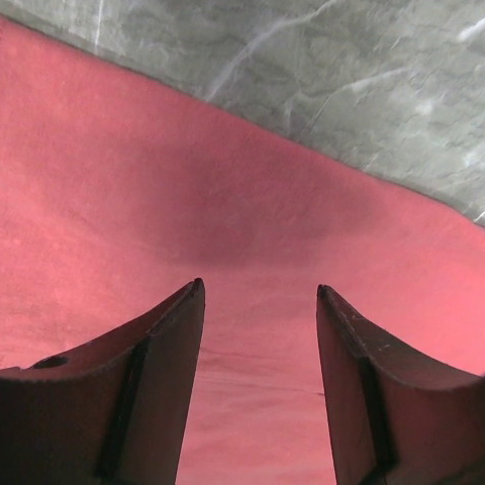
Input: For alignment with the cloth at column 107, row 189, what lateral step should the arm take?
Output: 5.9 centimetres to the left
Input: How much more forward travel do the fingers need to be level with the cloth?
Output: around 3.0 centimetres
